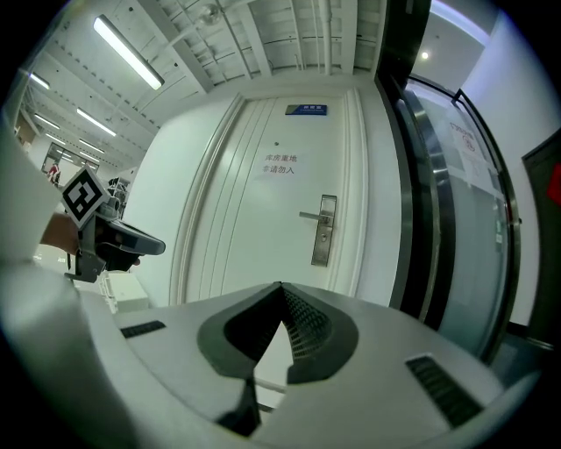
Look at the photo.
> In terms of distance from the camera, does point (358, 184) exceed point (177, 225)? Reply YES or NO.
NO
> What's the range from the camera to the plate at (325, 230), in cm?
Around 61.3 centimetres.
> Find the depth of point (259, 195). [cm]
It's roughly 73.6 centimetres from the lens.
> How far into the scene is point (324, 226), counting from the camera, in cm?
Approximately 61.7 centimetres.
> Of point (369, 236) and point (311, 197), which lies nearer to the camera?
Point (369, 236).
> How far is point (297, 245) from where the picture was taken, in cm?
Approximately 63.2 centimetres.
